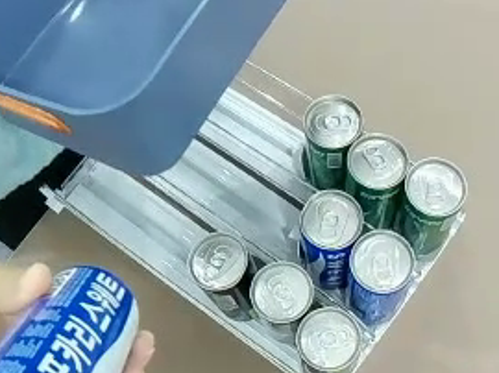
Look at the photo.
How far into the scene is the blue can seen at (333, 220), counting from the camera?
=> about 52.5 cm
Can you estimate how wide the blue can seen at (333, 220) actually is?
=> about 4.3 cm
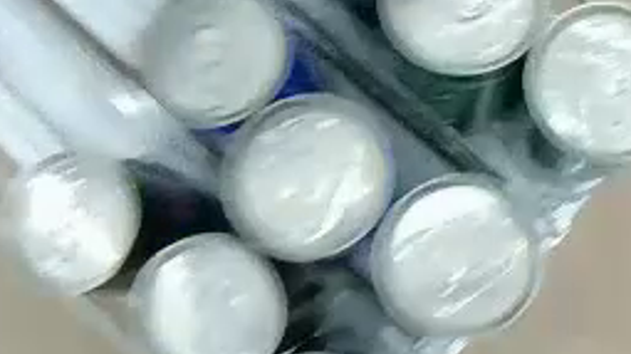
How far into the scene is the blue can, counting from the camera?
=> about 27.6 cm
